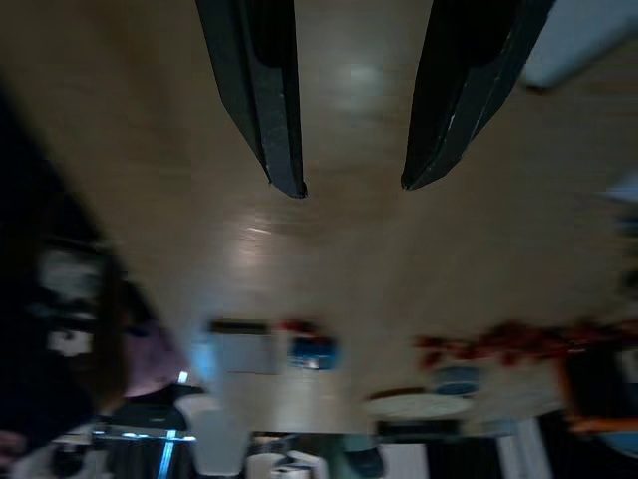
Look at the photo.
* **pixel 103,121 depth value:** 21 centimetres
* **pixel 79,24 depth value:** 17 centimetres
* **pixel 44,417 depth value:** 88 centimetres
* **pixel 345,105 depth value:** 20 centimetres
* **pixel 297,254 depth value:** 32 centimetres
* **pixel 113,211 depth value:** 27 centimetres
